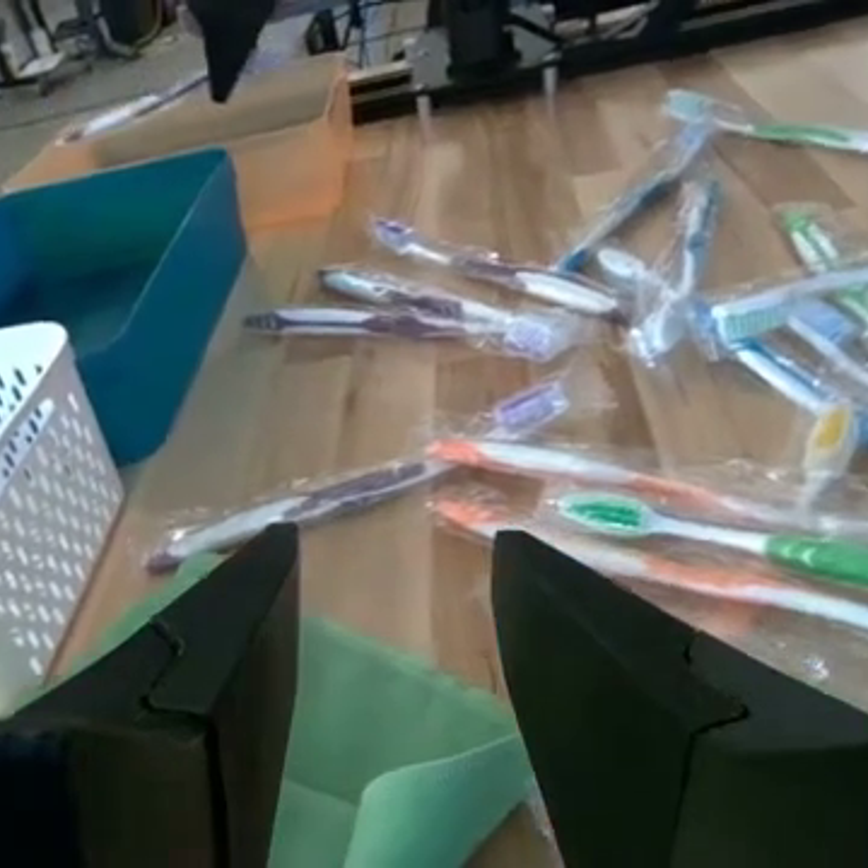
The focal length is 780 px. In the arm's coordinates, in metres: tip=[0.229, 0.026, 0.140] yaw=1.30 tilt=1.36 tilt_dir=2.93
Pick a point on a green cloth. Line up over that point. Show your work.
Green cloth: pixel (432, 767)
Going straight down, the gripper lands: below the picture
Error right in the picture ≈ -0.009 m
Error up in the picture ≈ 0.038 m
Picture right, in the arm's axes = (cos(yaw), sin(yaw)) = (cos(1.30), sin(1.30)) = (0.267, 0.964)
Picture up, in the arm's axes = (-sin(yaw), cos(yaw)) = (-0.964, 0.267)
Move = error right * picture right + error up * picture up = -0.009 * (0.267, 0.964) + 0.038 * (-0.964, 0.267) = (-0.039, 0.001) m
Target = tip + move = (0.229, 0.026) + (-0.039, 0.001) = (0.190, 0.027) m
Distance to move = sqrt((-0.039)^2 + 0.001^2) = 0.039 m
Lined up before moving (within 0.02 m)? 0.039 >= 0.02, so no
